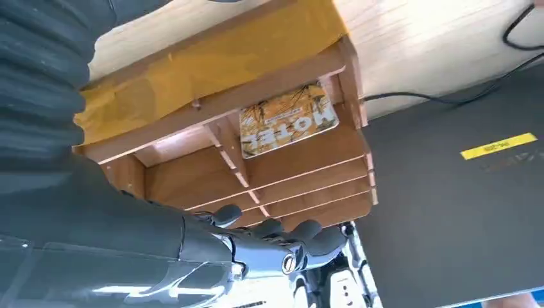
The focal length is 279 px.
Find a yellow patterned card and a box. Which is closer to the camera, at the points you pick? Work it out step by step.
Yellow patterned card: pixel (289, 118), depth ≈ 15.9 cm
Box: pixel (212, 96), depth ≈ 18.4 cm
Comparison: 15.9 < 18.4
Closer: yellow patterned card
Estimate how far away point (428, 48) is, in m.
0.284
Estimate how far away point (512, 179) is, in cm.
29.2
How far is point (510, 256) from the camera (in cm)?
25.3
